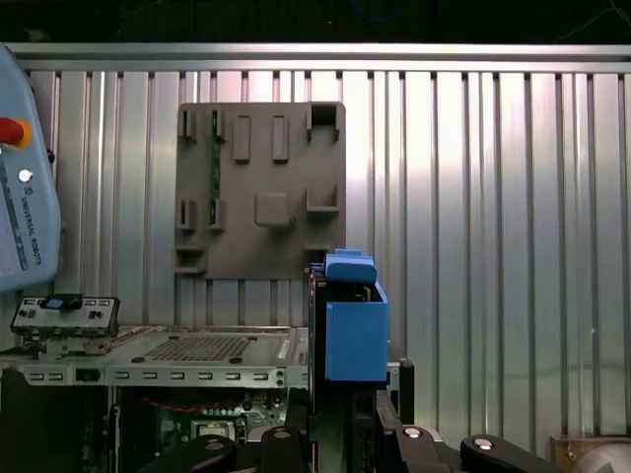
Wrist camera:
> what is distance of the spot at pixel (379, 207) to the camera
48.4cm
> How far is the spot at pixel (445, 205) located from the spot at pixel (379, 207)?
8.2cm
> Find the distance between the spot at pixel (323, 79) and the camera.
48.9cm
> What's the distance to the spot at pixel (515, 162) from the camera position?
48.6cm
> The spot at pixel (588, 161) closer than 30cm to the lens? Yes or no?
No
> How far is the spot at pixel (445, 205) from me, looking through this camera?
48.4cm
> distance from camera to the spot at pixel (597, 247)?
48.3cm
> Quick one: depth of the spot at pixel (467, 297)?
48.0cm
